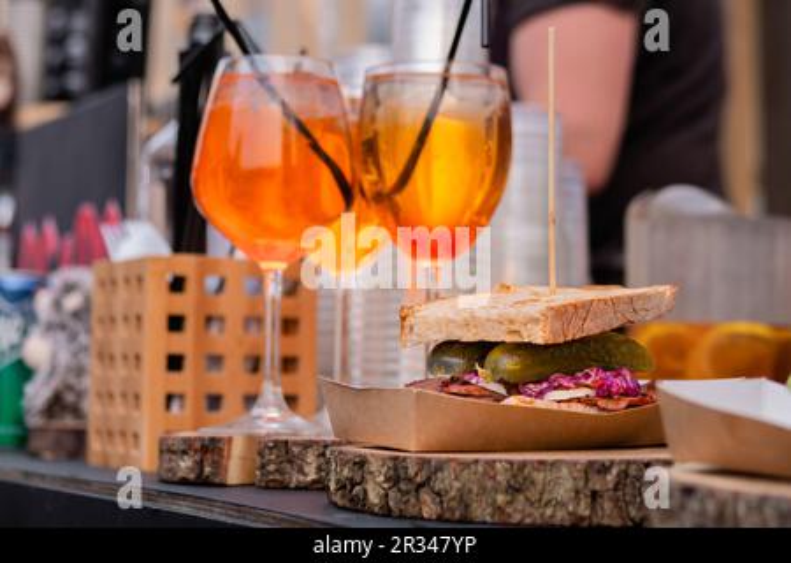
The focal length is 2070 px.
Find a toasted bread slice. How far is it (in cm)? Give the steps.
Pixel: (535, 314)
Edges: (401, 324), (672, 303)
Size in the image = √((672 - 401)² + (324 - 303)²) = 272 px
Physical size ≈ 13.5 cm
Distance from the camera = focal length · physical size / size in the image = 2070 · 13.5 / 272 = 102.7 cm
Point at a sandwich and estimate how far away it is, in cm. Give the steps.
Pixel: (538, 345)
Edges: (401, 338), (647, 352)
Size in the image = √((647 - 401)² + (352 - 338)²) = 246 px
Physical size ≈ 12.2 cm
Distance from the camera = focal length · physical size / size in the image = 2070 · 12.2 / 246 = 102.7 cm
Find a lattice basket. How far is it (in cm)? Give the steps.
Pixel: (185, 352)
Edges: (90, 396), (313, 294)
Size in the image = √((313 - 90)² + (396 - 294)²) = 245 px
Physical size ≈ 15.2 cm
Distance from the camera = focal length · physical size / size in the image = 2070 · 15.2 / 245 = 128.4 cm
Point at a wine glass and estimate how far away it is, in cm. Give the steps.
Pixel: (275, 183)
Edges: (271, 433), (275, 57)
Size in the image = √((275 - 271)² + (433 - 57)²) = 376 px
Physical size ≈ 21.0 cm
Distance from the camera = focal length · physical size / size in the image = 2070 · 21.0 / 376 = 115.6 cm
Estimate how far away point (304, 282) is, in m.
1.31
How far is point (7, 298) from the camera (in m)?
1.44
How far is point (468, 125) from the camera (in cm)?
113.4
